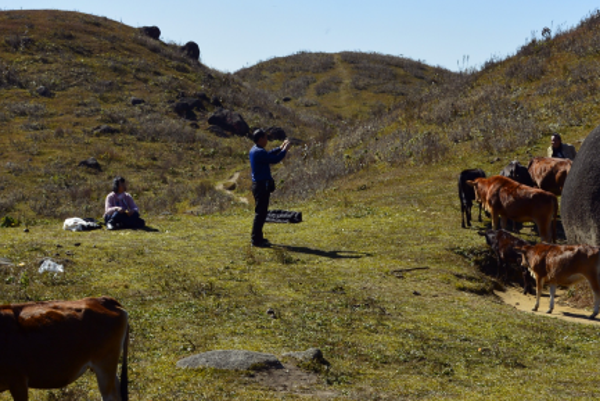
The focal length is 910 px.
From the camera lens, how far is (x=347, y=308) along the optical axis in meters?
16.1

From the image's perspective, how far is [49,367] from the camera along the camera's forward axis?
8784 millimetres

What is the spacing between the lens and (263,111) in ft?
221

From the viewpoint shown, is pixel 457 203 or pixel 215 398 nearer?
pixel 215 398

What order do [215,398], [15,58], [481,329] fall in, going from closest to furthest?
[215,398], [481,329], [15,58]

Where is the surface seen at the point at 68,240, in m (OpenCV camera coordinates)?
(-5.57, 0.96, 22.20)

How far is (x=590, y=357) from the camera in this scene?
558 inches

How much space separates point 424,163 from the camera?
3414cm

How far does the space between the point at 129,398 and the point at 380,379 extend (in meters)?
3.48

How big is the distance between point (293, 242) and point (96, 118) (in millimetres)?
33161

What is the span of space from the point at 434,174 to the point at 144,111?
94.6 ft

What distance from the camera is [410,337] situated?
568 inches

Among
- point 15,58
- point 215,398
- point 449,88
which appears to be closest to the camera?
point 215,398

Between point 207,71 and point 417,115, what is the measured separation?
115 feet

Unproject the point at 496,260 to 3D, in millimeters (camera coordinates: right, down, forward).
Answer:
(4540, 1373, 20751)

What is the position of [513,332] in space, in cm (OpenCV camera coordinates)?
(363, 224, 1533)

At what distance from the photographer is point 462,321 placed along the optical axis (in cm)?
1583

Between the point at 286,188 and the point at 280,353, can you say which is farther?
the point at 286,188

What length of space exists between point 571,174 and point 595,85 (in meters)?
20.6

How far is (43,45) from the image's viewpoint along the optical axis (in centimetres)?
6646

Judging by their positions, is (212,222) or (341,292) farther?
(212,222)

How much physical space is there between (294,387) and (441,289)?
7.73 meters

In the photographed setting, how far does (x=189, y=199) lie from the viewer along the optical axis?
116 feet
